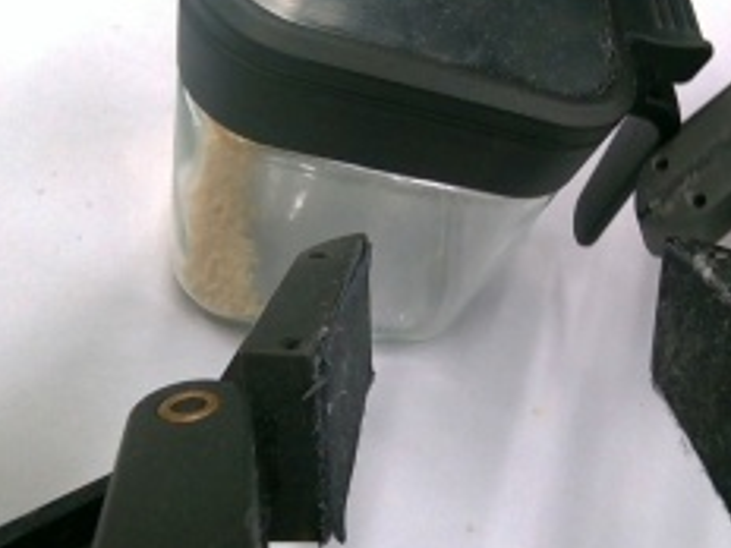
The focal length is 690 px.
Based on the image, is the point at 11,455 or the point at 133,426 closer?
the point at 133,426

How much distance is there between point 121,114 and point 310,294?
0.410ft

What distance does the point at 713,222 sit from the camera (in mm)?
138

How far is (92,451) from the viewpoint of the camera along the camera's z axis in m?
0.15

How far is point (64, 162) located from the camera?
178mm

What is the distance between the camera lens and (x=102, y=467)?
0.14 metres

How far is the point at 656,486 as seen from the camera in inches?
6.82

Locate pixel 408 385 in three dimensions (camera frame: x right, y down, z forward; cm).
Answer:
(1.1, 2.8, 17.1)

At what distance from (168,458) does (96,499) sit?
13 millimetres

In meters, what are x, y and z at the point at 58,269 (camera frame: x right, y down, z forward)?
(-0.069, -0.001, 0.164)

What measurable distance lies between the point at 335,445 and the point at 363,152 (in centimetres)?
5.0

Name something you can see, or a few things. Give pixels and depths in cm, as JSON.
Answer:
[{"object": "black clip lid", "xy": [395, 45], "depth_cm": 10.3}]

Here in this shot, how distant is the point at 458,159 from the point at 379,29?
0.02m

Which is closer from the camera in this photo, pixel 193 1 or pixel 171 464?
pixel 171 464

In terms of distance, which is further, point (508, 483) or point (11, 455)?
point (508, 483)

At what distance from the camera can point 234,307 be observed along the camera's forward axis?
0.16 meters

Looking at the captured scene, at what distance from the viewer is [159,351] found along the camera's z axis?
0.524 ft

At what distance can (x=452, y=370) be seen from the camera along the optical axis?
176 mm
